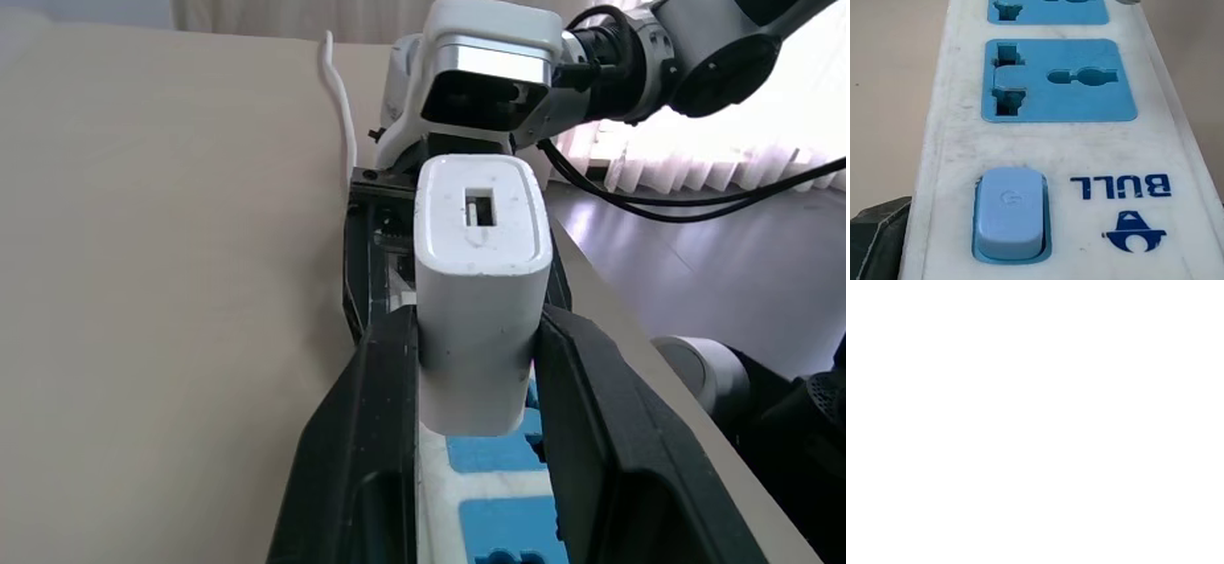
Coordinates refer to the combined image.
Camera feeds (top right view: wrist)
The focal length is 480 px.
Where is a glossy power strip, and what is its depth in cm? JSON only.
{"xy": [1058, 123], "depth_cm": 9.3}
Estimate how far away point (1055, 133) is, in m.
0.091
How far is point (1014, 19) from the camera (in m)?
0.128
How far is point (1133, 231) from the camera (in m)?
0.075
